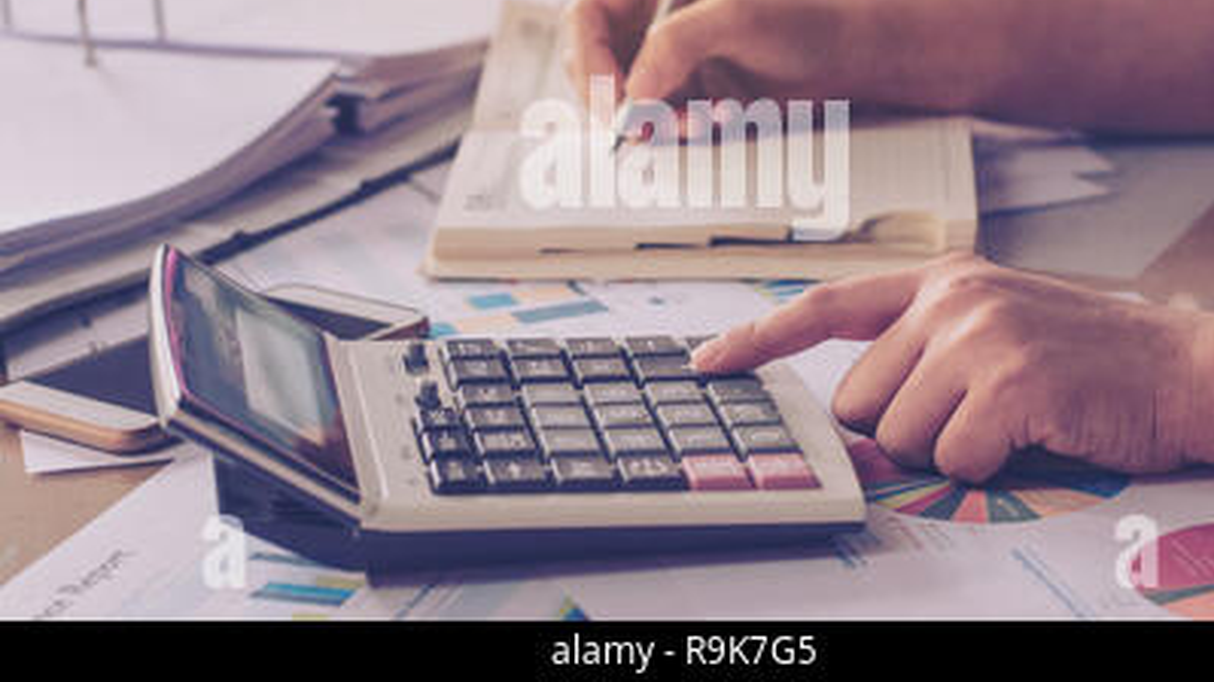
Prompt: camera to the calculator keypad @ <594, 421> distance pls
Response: Estimated at 0.633 m.

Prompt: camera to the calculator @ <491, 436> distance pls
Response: Estimated at 0.620 m.

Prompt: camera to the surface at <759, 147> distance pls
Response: Estimated at 0.806 m.

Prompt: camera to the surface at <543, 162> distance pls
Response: Estimated at 0.796 m.

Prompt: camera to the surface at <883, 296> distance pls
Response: Estimated at 0.675 m.

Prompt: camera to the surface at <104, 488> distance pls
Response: Estimated at 0.640 m.

